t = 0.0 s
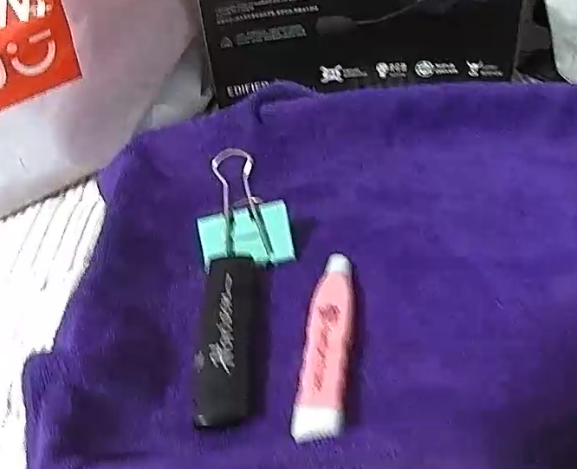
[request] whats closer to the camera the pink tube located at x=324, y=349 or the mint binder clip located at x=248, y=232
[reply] the pink tube
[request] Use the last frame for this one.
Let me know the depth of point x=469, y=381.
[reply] approximately 7.2 inches
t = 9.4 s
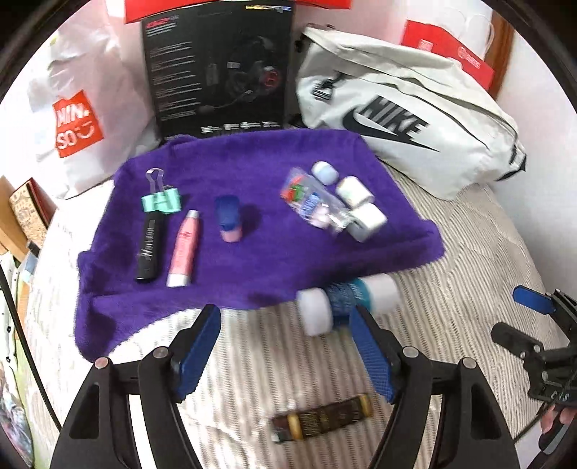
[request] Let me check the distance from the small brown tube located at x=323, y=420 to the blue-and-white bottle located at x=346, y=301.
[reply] approximately 3.7 inches
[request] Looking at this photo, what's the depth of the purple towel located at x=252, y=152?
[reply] approximately 10.8 inches
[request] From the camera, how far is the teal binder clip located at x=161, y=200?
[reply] approximately 8.4 inches
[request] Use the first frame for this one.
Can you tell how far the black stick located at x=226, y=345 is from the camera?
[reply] approximately 7.9 inches
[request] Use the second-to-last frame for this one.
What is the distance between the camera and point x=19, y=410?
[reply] approximately 8.8 inches
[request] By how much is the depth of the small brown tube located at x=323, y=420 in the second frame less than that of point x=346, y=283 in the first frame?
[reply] 3.5 inches
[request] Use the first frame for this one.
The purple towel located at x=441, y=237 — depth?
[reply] approximately 9.5 inches
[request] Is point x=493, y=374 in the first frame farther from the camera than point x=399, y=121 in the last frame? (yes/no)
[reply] no
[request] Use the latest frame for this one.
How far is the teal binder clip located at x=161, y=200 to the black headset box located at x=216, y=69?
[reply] approximately 8.0 inches
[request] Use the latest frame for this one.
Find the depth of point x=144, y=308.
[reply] approximately 5.8 inches
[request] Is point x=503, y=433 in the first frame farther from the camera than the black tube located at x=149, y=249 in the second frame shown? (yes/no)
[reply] no
